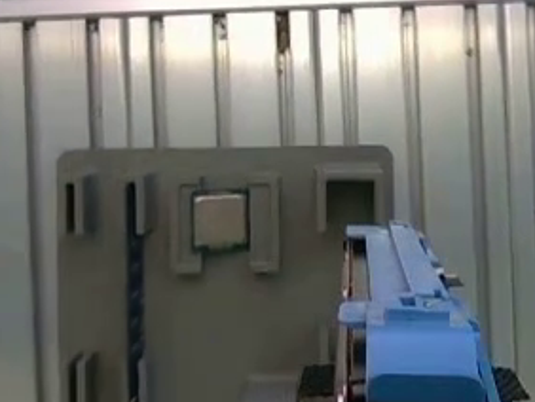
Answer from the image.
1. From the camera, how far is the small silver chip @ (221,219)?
45.5cm
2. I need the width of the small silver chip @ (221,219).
3.2cm
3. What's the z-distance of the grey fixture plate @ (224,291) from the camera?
46.6cm
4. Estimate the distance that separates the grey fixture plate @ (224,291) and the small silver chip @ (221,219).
4.8cm
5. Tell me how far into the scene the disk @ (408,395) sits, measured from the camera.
11.6cm
